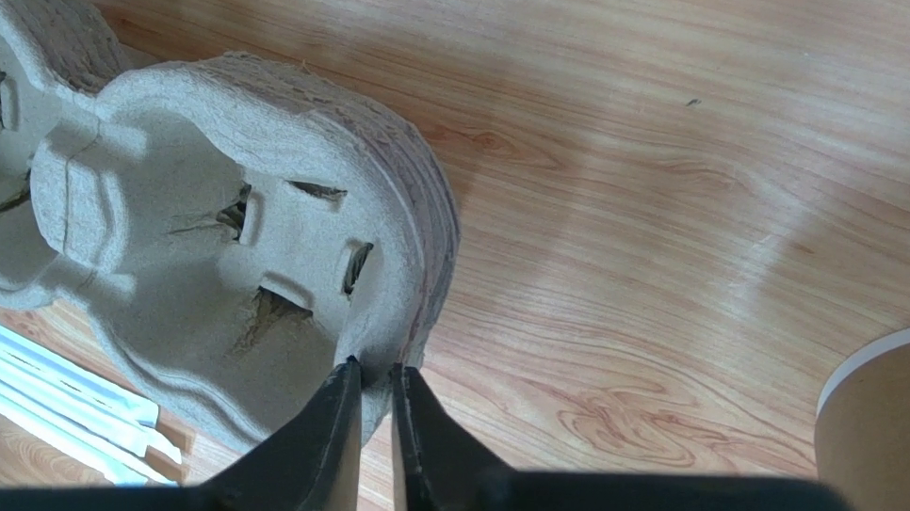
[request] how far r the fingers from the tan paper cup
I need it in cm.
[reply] 12 cm.
